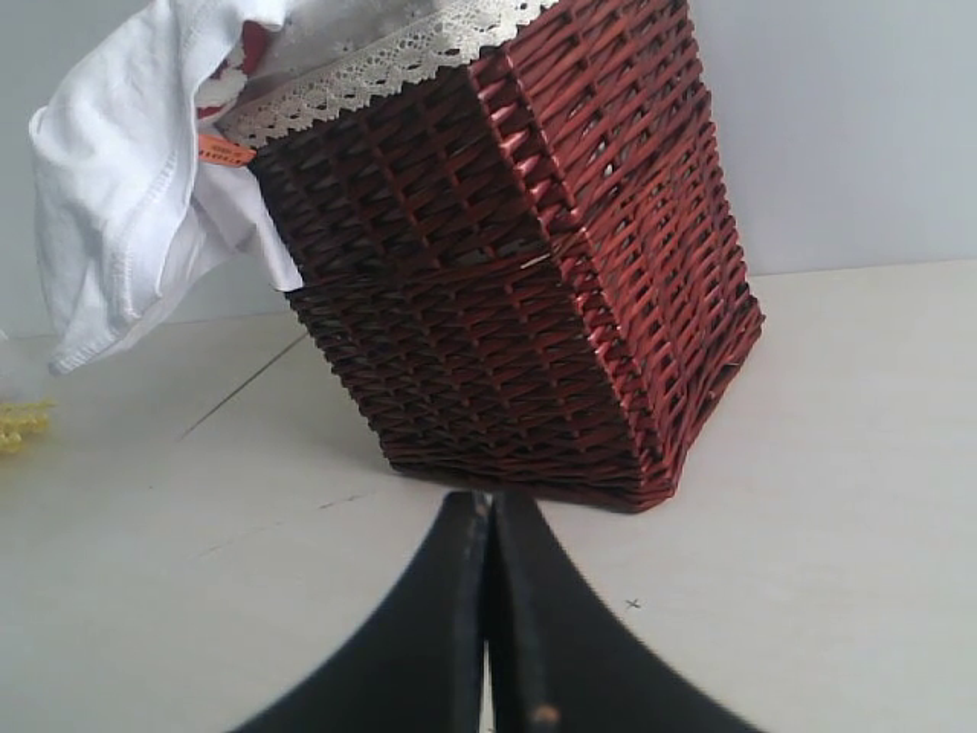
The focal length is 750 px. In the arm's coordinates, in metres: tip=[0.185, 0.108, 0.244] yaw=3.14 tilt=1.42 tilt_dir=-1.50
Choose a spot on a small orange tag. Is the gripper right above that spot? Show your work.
Small orange tag: at (226, 148)
Spot straight below the gripper: below the picture
Gap right in the picture ≈ -0.169 m
Gap up in the picture ≈ 0.390 m
Picture right, in the arm's axes = (cos(yaw), sin(yaw)) = (cos(3.14), sin(3.14)) = (-1.000, 0.002)
Picture up, in the arm's axes = (-sin(yaw), cos(yaw)) = (-0.002, -1.000)
Move = gap right * picture right + gap up * picture up = -0.169 * (-1.000, 0.002) + 0.390 * (-0.002, -1.000) = (0.168, -0.390) m
Target = tip + move = (0.185, 0.108) + (0.168, -0.390) = (0.353, -0.282) m
Length of the move = sqrt(0.168^2 + (-0.390)^2) = 0.425 m
Lined up (within 0.02 m)? 0.425 >= 0.02, so no
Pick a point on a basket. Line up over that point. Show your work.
Basket: at (535, 275)
Spot straight below the gripper: below the picture
Gap right in the picture ≈ -0.013 m
Gap up in the picture ≈ 0.307 m
Picture right, in the arm's axes = (cos(yaw), sin(yaw)) = (cos(3.14), sin(3.14)) = (-1.000, 0.002)
Picture up, in the arm's axes = (-sin(yaw), cos(yaw)) = (-0.002, -1.000)
Move = gap right * picture right + gap up * picture up = -0.013 * (-1.000, 0.002) + 0.307 * (-0.002, -1.000) = (0.012, -0.307) m
Target = tip + move = (0.185, 0.108) + (0.012, -0.307) = (0.197, -0.199) m
Length of the move = sqrt(0.012^2 + (-0.307)^2) = 0.307 m
Lined up to begin with (within 0.02 m)? 0.307 >= 0.02, so no
